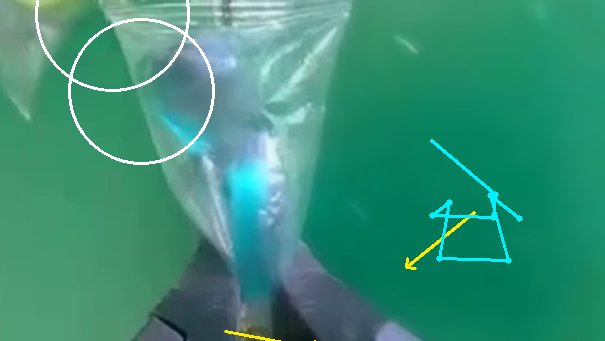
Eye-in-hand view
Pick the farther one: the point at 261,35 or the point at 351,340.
point at 261,35
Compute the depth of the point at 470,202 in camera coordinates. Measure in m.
0.103
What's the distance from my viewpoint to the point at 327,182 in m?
0.107
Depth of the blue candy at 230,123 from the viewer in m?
0.100
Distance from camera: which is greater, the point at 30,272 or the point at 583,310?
point at 30,272
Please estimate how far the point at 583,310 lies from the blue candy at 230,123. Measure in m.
0.063
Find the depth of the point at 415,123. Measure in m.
0.103
